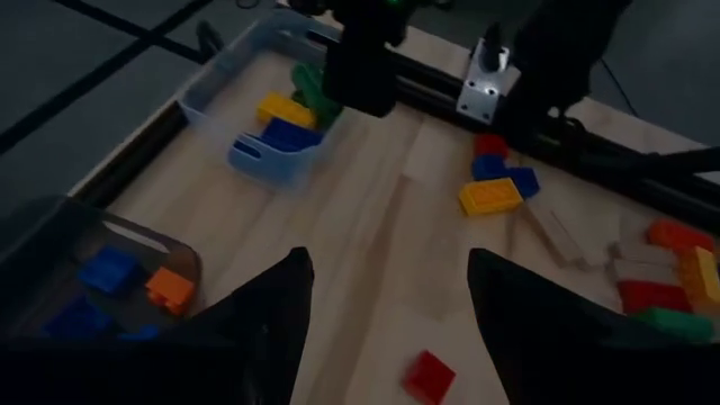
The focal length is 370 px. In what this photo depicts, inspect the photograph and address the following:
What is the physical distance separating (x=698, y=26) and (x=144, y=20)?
3652 millimetres

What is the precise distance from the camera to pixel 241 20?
6.192ft

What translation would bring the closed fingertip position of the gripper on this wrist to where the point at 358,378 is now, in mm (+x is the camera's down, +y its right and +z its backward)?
(128, -14, -199)

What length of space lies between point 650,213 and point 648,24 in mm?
2954

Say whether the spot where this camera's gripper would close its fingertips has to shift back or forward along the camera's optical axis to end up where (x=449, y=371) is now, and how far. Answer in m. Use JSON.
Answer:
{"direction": "forward", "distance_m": 0.191}

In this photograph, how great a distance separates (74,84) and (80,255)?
1.586 m

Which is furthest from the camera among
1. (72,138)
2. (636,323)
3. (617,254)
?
(72,138)

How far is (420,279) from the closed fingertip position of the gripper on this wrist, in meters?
0.268

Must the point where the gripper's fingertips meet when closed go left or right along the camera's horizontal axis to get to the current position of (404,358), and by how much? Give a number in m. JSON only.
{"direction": "right", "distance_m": 0.027}

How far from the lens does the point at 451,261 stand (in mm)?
384

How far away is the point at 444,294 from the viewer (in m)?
0.364

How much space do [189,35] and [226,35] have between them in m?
0.173

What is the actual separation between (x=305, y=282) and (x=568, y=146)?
1.635 feet

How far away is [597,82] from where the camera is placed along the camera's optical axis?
2.060 meters

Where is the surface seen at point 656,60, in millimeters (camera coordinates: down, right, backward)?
(-928, 1872, -2294)

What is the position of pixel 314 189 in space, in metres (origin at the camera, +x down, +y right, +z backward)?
(-0.018, -0.053, -0.401)

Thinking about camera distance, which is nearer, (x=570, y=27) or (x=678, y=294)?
(x=570, y=27)

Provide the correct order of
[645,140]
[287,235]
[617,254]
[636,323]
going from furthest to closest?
[645,140] → [617,254] → [287,235] → [636,323]

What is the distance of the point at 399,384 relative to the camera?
0.312m

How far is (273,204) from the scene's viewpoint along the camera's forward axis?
0.383m

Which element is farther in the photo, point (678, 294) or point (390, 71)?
point (678, 294)

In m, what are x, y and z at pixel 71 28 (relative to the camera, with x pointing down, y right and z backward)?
(-0.808, -1.327, -1.644)

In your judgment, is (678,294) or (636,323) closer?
(636,323)

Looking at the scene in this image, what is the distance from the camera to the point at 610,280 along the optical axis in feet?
1.334

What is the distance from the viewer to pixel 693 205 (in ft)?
1.538

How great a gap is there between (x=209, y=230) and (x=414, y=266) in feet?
0.679

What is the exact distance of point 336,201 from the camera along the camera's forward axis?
398 millimetres
